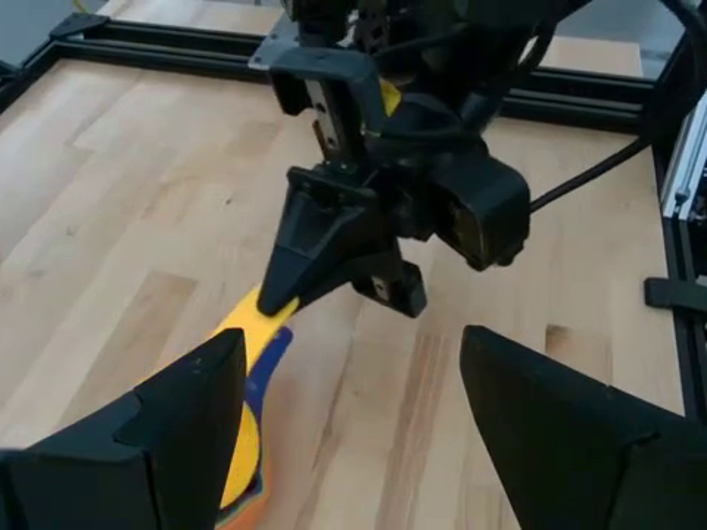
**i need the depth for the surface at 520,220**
Somewhere near 25.5 cm.

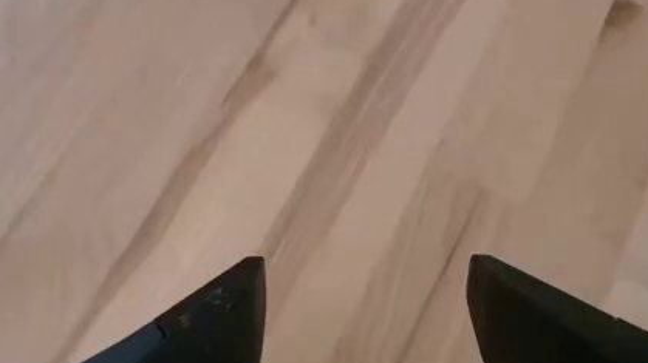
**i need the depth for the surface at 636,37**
Somewhere near 25.2 cm.

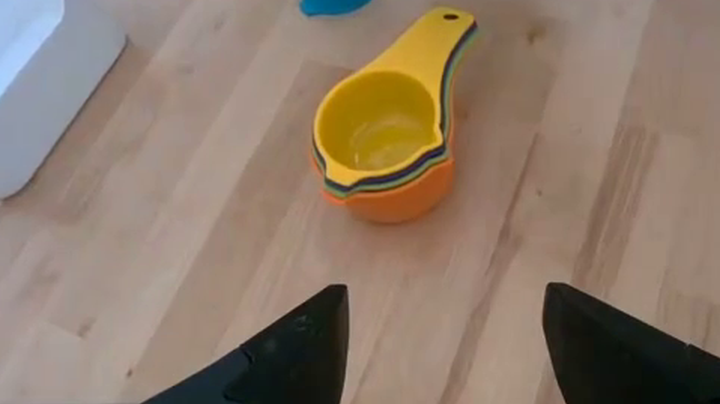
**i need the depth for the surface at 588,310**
Somewhere near 8.6 cm.

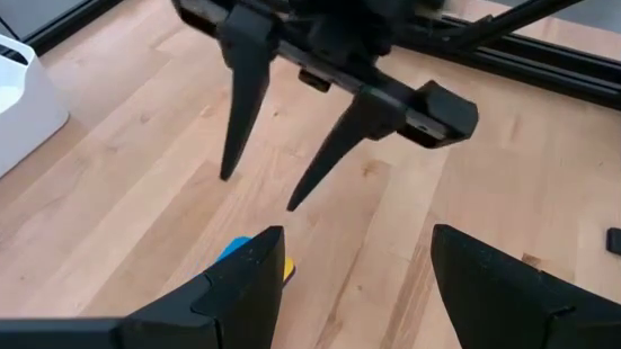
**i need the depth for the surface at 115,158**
Somewhere near 40.0 cm.

